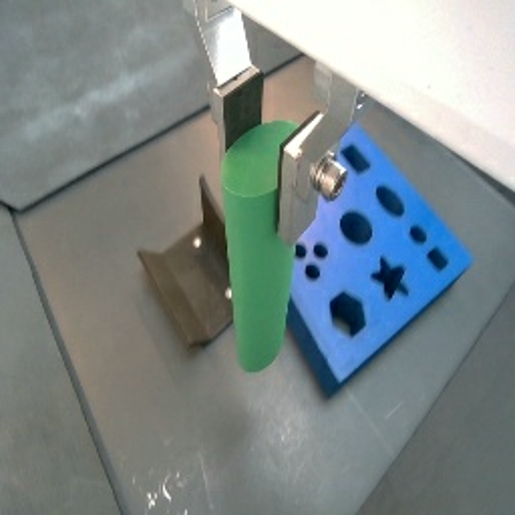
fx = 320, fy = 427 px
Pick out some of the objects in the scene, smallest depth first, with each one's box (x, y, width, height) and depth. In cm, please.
1. blue shape sorting board: [288, 125, 183, 271], 39.0 cm
2. dark metal bracket: [139, 177, 94, 169], 41.8 cm

